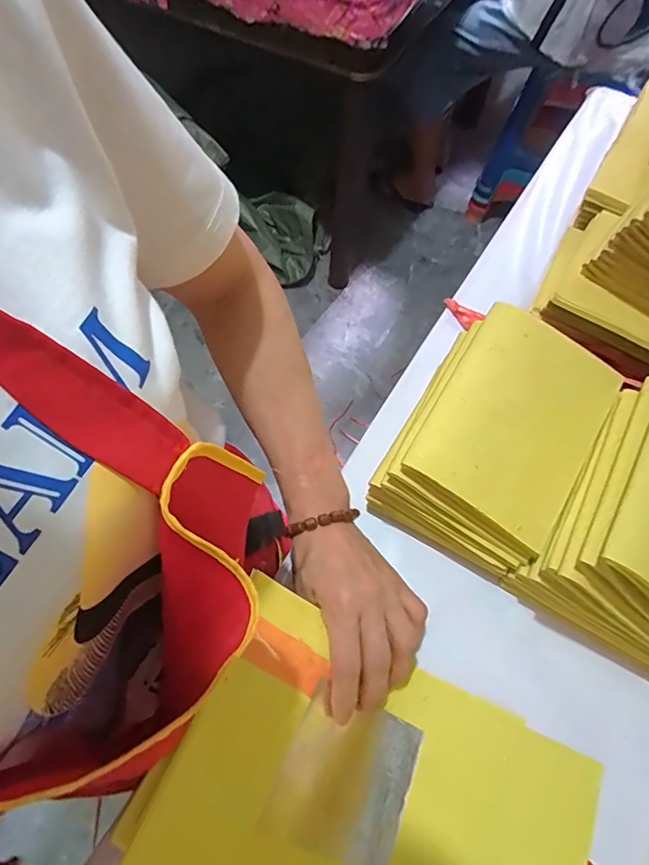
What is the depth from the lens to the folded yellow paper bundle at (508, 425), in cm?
38.1
